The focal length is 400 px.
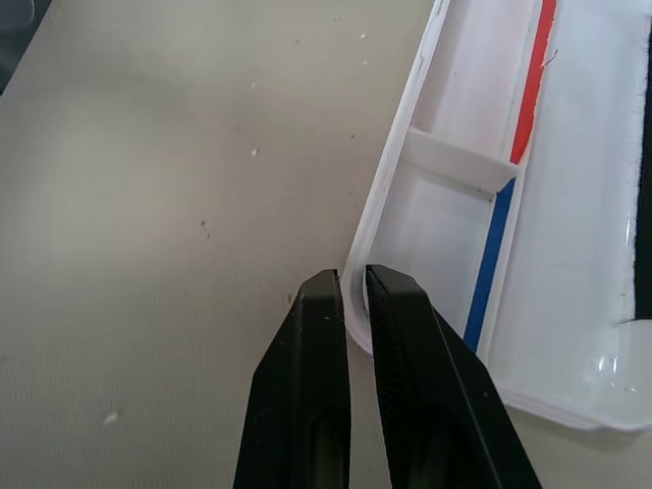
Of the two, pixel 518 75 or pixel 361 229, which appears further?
pixel 518 75

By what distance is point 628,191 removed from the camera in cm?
12.4

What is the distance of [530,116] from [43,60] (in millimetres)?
166

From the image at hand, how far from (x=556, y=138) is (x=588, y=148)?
0.010 m

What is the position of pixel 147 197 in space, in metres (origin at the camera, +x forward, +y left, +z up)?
(0.121, 0.052, 0.014)

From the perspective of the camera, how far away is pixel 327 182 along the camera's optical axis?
0.420ft

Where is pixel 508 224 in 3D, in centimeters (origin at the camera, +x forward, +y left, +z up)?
(12.0, -5.7, 0.6)

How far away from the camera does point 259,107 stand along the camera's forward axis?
135mm

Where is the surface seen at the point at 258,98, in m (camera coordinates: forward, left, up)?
(0.136, 0.021, 0.049)

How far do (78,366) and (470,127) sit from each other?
5.54 inches

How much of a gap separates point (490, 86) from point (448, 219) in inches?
2.34

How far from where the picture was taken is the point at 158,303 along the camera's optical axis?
0.365ft

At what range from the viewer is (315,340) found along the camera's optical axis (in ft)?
0.219

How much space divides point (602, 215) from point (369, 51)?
96 mm

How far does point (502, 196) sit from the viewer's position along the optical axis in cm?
12.4

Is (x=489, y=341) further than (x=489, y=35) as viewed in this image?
No

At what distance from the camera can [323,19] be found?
0.491ft

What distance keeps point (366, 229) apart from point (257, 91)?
2.64 inches

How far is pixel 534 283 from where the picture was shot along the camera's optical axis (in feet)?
0.374

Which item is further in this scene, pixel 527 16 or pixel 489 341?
pixel 527 16

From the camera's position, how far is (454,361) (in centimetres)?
6.4
